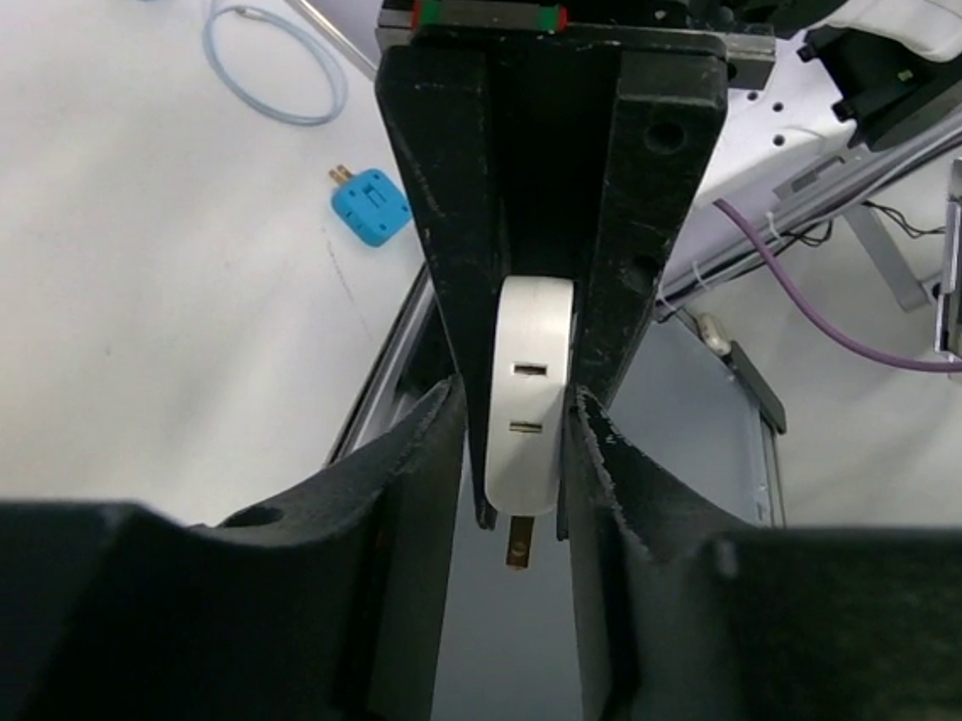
Two claims: the blue plug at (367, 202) is to the left of the brass prong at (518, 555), or the blue plug is to the right of the brass prong, from the camera's view. Which direction appears in the true claim: right or left?
1) right
2) left
2)
An arrow in the image starts at the brass prong and ends at the blue plug. Ignoring vertical movement, which way does it point, right or left?
1) right
2) left
2)
Is the claim 'the blue plug is nearer the camera than the brass prong' true?
1) yes
2) no
2)
A shout from the camera bounces off each object. Which of the blue plug or the brass prong sends its echo back quicker?
1) the blue plug
2) the brass prong
2)
Scanning this photo from bottom to top, which do you reach first, the blue plug or the white plug block at (533, 338)?
1) the white plug block
2) the blue plug
1)
